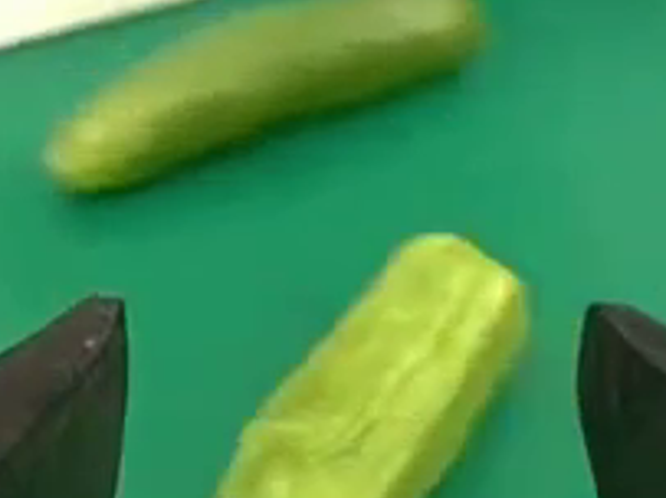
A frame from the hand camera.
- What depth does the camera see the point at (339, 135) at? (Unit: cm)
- Roughly 37.4 cm
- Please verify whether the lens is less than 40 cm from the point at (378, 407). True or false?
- True
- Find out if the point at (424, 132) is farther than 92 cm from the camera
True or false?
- False
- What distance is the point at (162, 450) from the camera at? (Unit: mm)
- Roughly 287 mm
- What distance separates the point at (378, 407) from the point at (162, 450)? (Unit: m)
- Roughly 0.072 m
